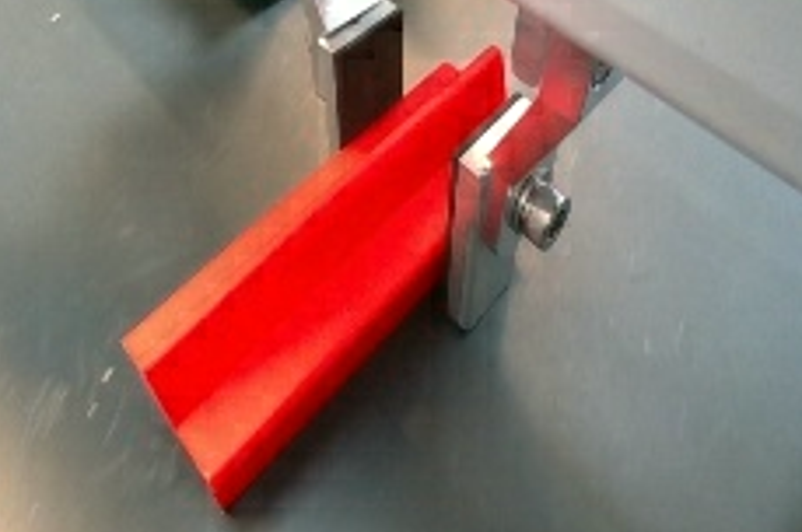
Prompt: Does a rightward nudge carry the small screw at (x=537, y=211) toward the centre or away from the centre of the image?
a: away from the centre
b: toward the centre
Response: a: away from the centre

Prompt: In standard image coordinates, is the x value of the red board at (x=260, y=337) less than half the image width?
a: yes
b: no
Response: a: yes

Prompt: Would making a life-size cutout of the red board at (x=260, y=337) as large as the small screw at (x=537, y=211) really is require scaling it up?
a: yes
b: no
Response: b: no

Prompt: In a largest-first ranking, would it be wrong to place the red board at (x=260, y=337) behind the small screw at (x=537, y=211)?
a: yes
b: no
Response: a: yes

